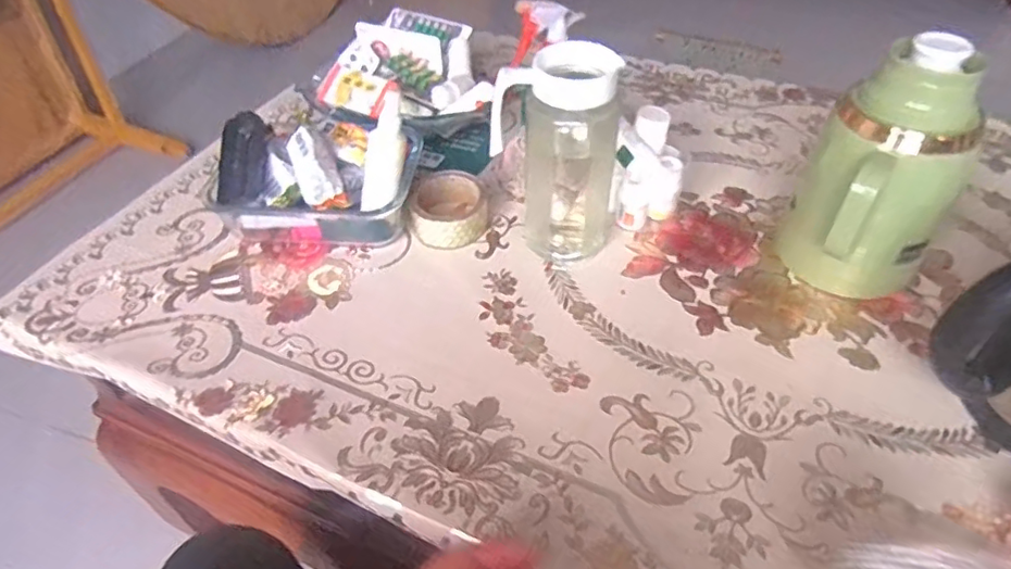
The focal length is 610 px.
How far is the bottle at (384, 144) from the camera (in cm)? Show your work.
Endpoints: (394, 90), (375, 210)
True span ≈ 12.4 cm
Span in the image = √((394 - 375)² + (210 - 90)²) = 121 px
Depth = focal length · true span / span in the image = 610 · 12.4 / 121 = 62.5 cm
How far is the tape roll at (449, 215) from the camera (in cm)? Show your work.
Endpoints: (408, 210), (489, 210)
True span ≈ 9.0 cm
Span in the image = 489 - 408 = 81 px
Depth = focal length · true span / span in the image = 610 · 9.0 / 81 = 67.8 cm
